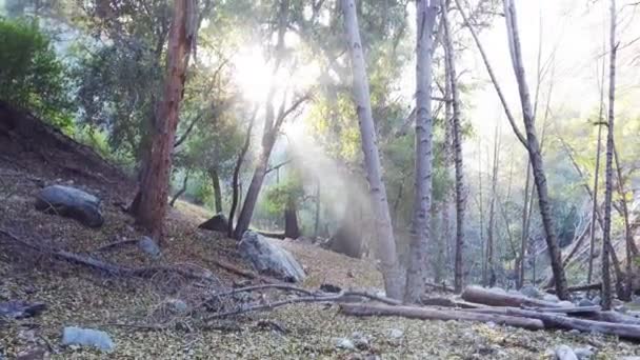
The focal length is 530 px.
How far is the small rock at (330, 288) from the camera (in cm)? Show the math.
Edges: (319, 287), (341, 289)
True span ≈ 29.6 cm
Span in pixels = √((341 − 319)² + (289 − 287)²) = 22 px
Depth = focal length × true span ÷ span in pixels = 530 × 29.6 ÷ 22 = 713.1 cm
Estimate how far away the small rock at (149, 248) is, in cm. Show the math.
Edges: (140, 237), (161, 255)
True span ≈ 32.2 cm
Span in pixels = √((161 − 140)² + (255 − 237)²) = 28 px
Depth = focal length × true span ÷ span in pixels = 530 × 32.2 ÷ 28 = 609.5 cm
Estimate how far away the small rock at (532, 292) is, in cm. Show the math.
Edges: (521, 287), (543, 296)
True span ≈ 38.7 cm
Span in pixels = √((543 − 521)² + (296 − 287)²) = 24 px
Depth = focal length × true span ÷ span in pixels = 530 × 38.7 ÷ 24 = 854.6 cm
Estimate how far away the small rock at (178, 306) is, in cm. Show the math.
Edges: (166, 304), (188, 307)
True span ≈ 16.2 cm
Span in pixels = √((188 − 166)² + (307 − 304)²) = 22 px
Depth = focal length × true span ÷ span in pixels = 530 × 16.2 ÷ 22 = 390.3 cm
